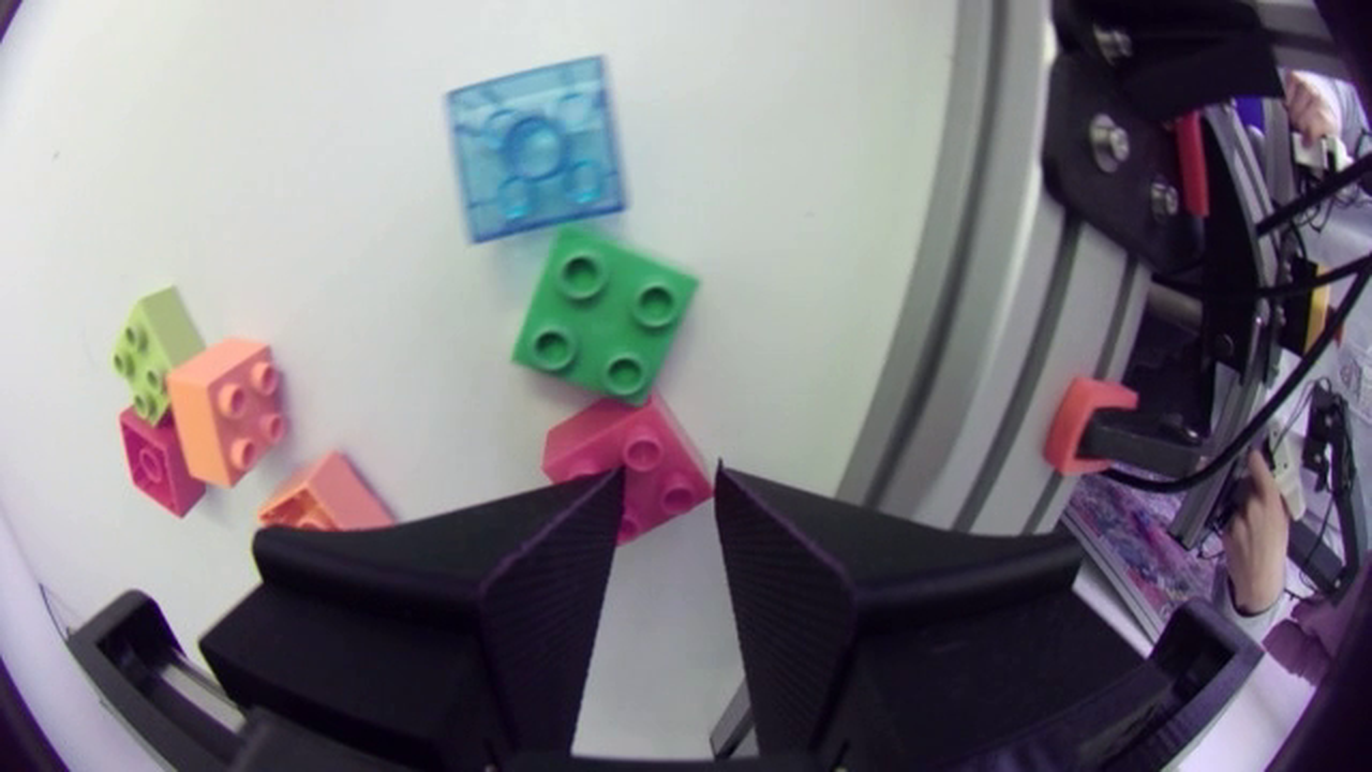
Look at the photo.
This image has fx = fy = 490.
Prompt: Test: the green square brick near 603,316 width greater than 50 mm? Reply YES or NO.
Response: NO.

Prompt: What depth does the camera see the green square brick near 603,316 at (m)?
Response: 0.100 m.

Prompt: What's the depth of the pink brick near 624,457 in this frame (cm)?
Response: 10.5 cm.

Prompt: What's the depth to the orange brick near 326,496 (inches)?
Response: 4.1 in.

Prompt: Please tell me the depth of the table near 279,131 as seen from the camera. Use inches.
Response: 3.6 in.

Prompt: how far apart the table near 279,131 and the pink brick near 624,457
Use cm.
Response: 12.6 cm.

